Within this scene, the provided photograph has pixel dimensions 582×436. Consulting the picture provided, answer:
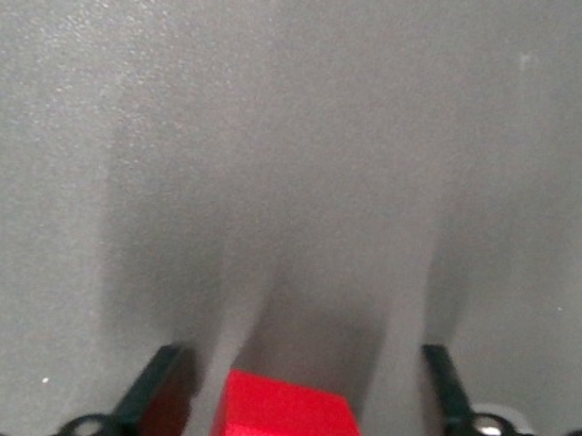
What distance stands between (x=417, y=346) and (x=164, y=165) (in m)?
0.090

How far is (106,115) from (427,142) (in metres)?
0.091

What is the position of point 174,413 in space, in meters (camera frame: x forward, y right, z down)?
(0.153, -0.030, 0.051)

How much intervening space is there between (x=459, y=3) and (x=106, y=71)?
0.337ft

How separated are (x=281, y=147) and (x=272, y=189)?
0.040 ft

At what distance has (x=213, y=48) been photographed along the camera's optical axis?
0.506 feet

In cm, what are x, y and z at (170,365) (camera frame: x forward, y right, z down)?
(15.0, -3.1, 3.8)

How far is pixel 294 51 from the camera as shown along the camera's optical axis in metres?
0.156

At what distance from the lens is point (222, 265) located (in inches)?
6.29

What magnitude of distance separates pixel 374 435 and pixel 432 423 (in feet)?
0.114

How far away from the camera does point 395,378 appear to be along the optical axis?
167 mm

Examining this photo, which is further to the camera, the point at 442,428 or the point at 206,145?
the point at 206,145

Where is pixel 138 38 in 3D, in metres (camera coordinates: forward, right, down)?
(0.152, -0.042, -0.049)

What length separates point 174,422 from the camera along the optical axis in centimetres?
15.3

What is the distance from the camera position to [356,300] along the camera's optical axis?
0.538 feet

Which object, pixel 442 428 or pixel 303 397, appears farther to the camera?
pixel 303 397

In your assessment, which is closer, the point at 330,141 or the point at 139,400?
the point at 139,400

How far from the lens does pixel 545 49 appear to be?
163 millimetres

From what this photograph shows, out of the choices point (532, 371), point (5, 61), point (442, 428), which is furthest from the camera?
point (532, 371)

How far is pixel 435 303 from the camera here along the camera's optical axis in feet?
0.546

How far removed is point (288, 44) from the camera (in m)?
0.156

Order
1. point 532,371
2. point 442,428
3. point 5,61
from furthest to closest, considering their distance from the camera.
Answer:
point 532,371, point 5,61, point 442,428

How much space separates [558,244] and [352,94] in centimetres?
7.9
